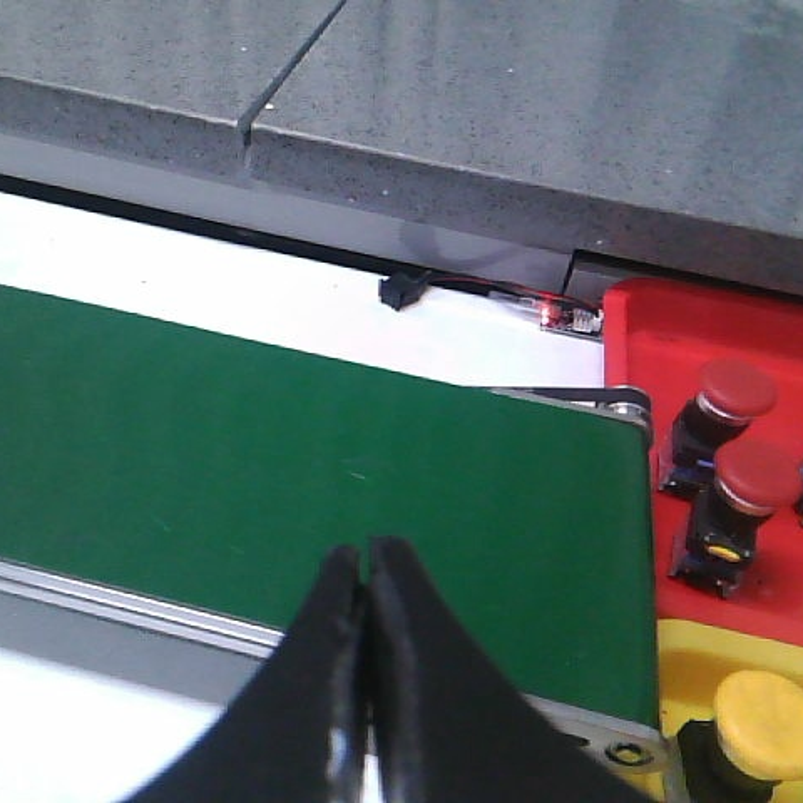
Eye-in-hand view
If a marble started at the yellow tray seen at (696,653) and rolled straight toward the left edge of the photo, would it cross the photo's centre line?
yes

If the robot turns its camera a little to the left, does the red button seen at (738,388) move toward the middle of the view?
no

